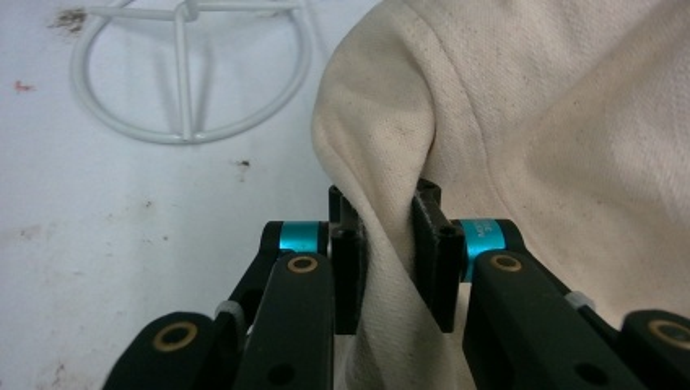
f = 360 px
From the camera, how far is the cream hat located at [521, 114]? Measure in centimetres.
About 11.2 centimetres from the camera.
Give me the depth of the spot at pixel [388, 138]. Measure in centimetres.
About 9.6 centimetres.
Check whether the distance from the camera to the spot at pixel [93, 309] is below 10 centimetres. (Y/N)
N.
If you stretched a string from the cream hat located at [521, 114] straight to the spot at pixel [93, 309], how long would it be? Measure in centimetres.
Roughly 18.3 centimetres.
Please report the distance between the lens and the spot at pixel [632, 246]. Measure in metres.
Depth: 0.138 metres.
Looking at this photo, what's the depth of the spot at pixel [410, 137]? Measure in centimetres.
Somewhere near 9.9 centimetres.
